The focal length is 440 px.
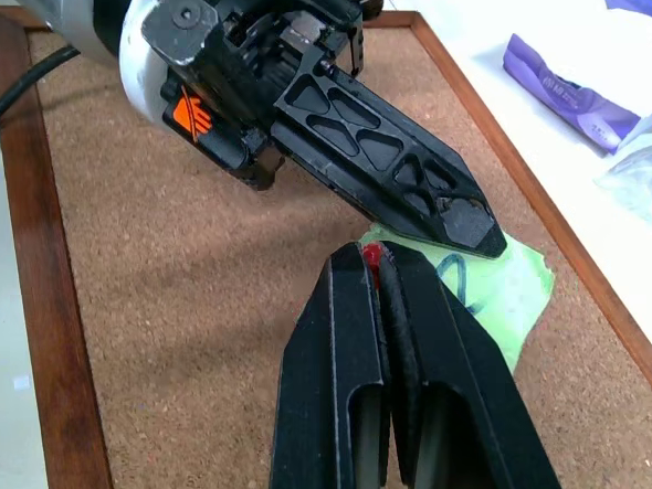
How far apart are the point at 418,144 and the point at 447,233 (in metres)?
0.03

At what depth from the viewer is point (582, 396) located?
21.6cm

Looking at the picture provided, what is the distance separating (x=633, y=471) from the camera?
0.20 m

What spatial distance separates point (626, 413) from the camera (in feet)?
0.71

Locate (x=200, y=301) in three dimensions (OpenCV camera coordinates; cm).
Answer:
(-5.2, 2.4, 18.0)

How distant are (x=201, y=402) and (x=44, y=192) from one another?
11.4 centimetres

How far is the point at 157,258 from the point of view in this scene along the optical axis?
18.4 centimetres

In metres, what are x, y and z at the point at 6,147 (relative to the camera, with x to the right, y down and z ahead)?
(-0.144, -0.044, 0.191)

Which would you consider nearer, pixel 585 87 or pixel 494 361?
pixel 494 361

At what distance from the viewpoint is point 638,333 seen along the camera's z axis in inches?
9.79

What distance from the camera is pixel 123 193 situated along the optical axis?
0.20m

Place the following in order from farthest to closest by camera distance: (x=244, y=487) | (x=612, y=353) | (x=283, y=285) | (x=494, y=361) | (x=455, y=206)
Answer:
(x=612, y=353)
(x=283, y=285)
(x=244, y=487)
(x=455, y=206)
(x=494, y=361)

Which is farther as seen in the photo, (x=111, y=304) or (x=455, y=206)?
(x=111, y=304)

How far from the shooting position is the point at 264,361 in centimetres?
17.6

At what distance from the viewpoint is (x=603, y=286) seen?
263 mm

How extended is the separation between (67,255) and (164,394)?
7.1cm

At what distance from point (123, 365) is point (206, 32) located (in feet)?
0.40
